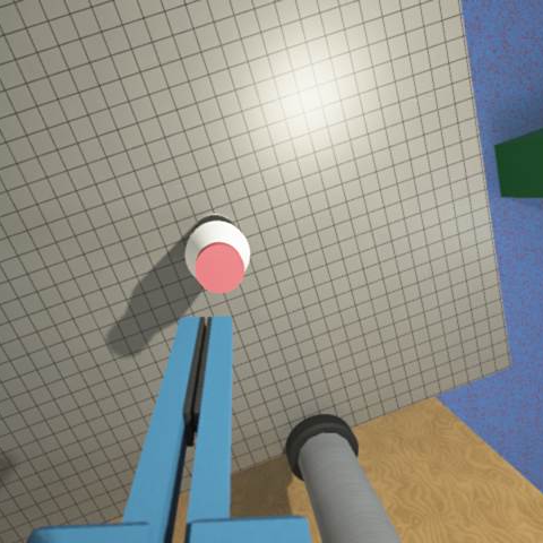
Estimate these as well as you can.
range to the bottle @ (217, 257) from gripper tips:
10.7 centimetres
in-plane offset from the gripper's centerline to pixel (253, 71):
right: 2.6 centimetres, then up: 9.8 centimetres
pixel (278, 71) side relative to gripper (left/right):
right
